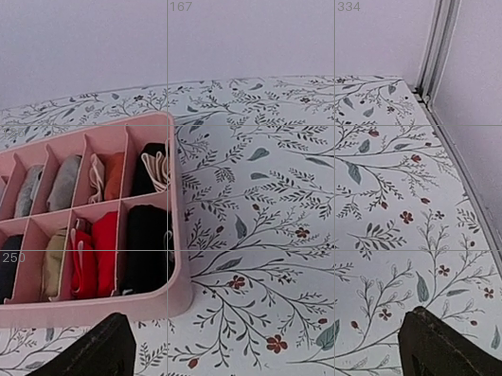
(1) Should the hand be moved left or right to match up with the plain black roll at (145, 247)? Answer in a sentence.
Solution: The plain black roll at (145, 247) is positioned to the gripper's left.
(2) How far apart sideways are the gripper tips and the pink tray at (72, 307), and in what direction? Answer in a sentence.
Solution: The sideways correction needed to align the end effector with the pink tray at (72, 307) is 15.8 cm left.
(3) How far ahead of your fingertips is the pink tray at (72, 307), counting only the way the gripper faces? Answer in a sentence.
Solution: Looking down the gripper's axis, the fingertips are behind the pink tray at (72, 307) by 8.6 cm.
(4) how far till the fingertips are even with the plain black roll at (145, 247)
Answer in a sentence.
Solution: The plain black roll at (145, 247) lies ahead of the gripper tips, along the gripper axis, by 15.6 cm.
